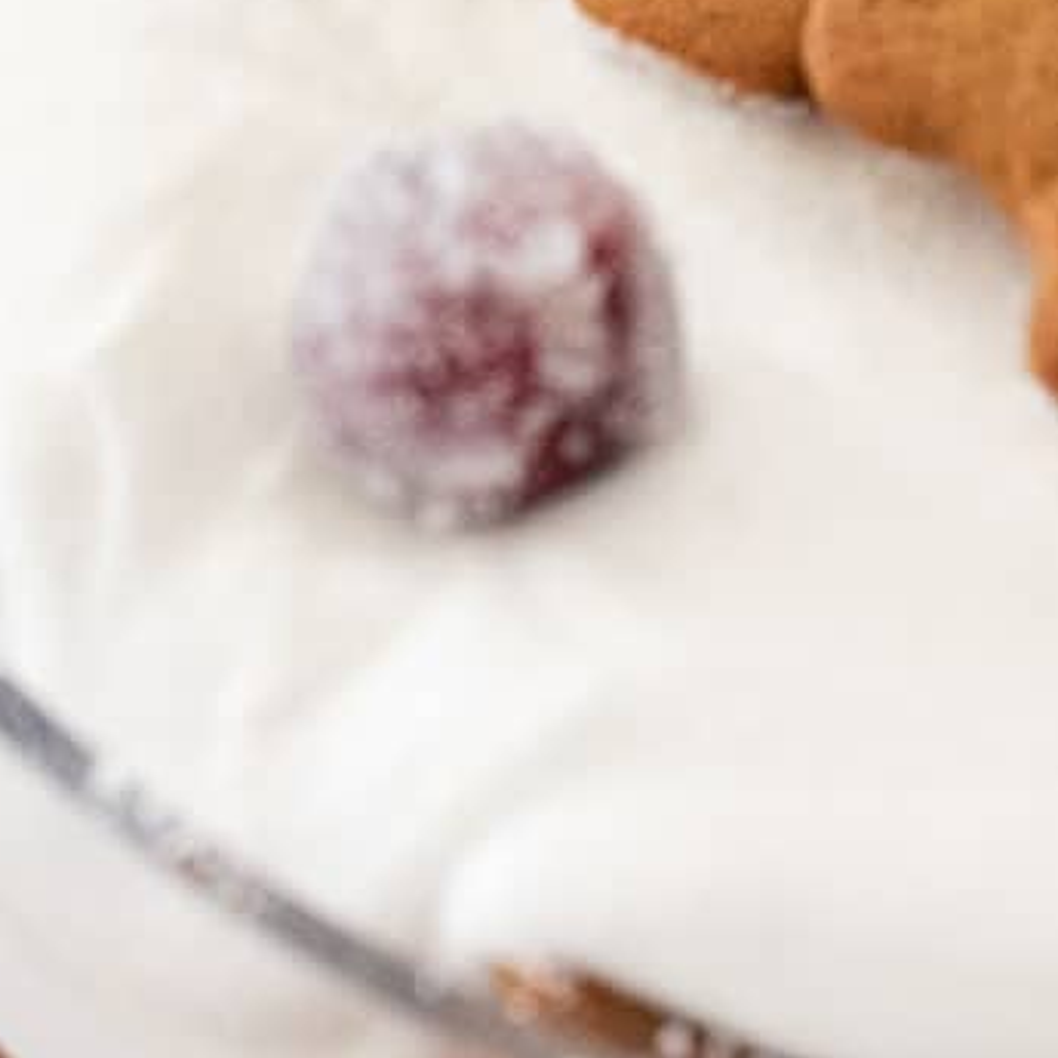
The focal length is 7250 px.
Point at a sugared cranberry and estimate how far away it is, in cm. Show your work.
Pixel: (484, 324)
Edge pixels: (413, 518), (552, 136)
Apparent size = √((552 - 413)² + (518 - 136)²) = 407 px
Actual size ≈ 1.6 cm
Depth = focal length × actual size / apparent size = 7250 × 1.6 / 407 = 28.5 cm
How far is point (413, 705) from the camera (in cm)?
28.7
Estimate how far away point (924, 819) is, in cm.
28.3
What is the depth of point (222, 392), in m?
0.30
